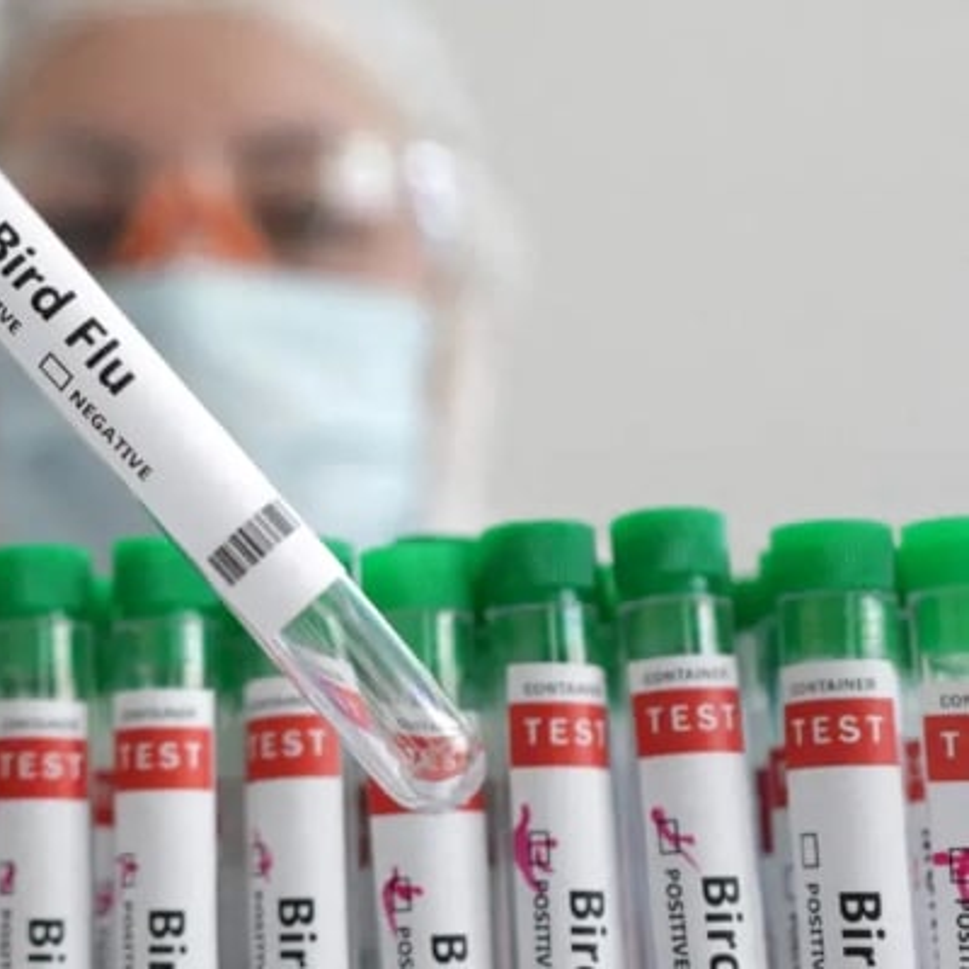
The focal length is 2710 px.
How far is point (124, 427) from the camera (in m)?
0.351
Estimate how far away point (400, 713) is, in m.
0.345
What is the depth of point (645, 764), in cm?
36.8
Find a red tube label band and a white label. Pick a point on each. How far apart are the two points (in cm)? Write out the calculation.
Red tube label band: pixel (841, 735), depth ~ 36.0 cm
White label: pixel (64, 335), depth ~ 35.4 cm
Offset across the image ~ 11.6 cm
Depth offset = 36.0 - 35.4 = 0.6 cm
Distance = sqrt(offset across the image**2 + depth offset**2) = sqrt(11.6**2 + 0.6**2) = 11.6 cm
